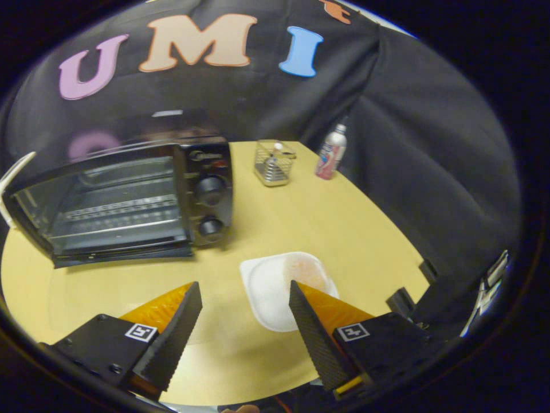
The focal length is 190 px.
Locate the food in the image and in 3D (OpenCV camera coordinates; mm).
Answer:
(306, 271), at (51, 113, 270)

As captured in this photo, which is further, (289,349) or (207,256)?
(207,256)

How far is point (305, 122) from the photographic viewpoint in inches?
29.06

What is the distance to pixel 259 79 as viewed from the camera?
1.687ft

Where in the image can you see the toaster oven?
[126,198]

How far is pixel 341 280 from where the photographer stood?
0.28m

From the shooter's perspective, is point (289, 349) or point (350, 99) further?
point (350, 99)

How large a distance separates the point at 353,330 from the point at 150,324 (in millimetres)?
102

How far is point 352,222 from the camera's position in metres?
0.41

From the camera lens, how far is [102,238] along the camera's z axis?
0.20 meters

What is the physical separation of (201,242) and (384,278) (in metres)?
0.34

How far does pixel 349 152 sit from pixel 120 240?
982mm

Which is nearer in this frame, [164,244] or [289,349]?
[289,349]

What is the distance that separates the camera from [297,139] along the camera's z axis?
797mm

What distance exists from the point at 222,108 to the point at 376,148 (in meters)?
0.69

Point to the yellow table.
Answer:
(338,229)

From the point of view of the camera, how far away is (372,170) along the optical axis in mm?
798

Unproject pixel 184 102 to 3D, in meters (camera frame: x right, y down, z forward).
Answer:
(-0.280, -0.396, 0.473)

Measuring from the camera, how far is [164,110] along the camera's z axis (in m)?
0.46

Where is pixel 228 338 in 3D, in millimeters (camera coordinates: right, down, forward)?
(-52, 194, 178)

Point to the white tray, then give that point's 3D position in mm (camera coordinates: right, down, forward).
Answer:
(270, 287), at (-4, 132, 247)
